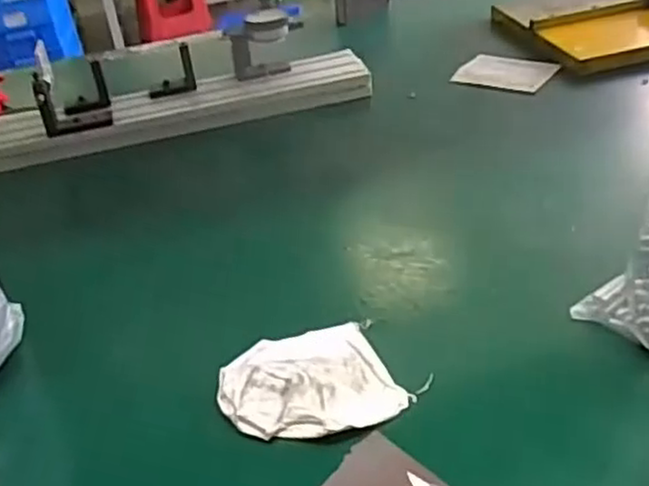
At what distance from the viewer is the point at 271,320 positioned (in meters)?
1.038

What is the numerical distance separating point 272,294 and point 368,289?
0.145m

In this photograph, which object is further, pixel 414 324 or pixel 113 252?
pixel 414 324

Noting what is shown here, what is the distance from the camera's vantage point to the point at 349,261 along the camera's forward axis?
1.058 meters

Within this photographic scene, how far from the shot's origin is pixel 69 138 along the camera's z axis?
2.839 ft

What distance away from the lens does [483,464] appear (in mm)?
431

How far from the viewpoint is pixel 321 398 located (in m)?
0.473

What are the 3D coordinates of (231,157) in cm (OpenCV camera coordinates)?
(-12.9, -11.9, 97.8)

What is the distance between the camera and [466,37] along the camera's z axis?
3.731ft

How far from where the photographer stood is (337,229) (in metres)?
1.047

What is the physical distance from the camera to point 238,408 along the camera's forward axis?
1.521 feet

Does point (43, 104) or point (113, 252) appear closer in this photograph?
point (43, 104)

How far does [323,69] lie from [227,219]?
0.803ft

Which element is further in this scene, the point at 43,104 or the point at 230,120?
the point at 230,120

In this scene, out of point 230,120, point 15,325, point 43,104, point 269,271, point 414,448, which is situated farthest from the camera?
point 269,271

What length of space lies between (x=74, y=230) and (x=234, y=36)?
1.078 feet

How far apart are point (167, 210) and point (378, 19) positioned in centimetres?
51.6

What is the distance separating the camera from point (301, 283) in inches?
41.12

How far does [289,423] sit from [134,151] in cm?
56.2

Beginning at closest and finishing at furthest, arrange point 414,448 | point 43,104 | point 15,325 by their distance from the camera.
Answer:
1. point 414,448
2. point 15,325
3. point 43,104

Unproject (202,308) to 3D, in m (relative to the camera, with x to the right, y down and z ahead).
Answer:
(-0.172, 0.093, 0.995)

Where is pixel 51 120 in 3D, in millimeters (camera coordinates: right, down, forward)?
(-336, -151, 853)

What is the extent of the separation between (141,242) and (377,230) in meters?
0.344
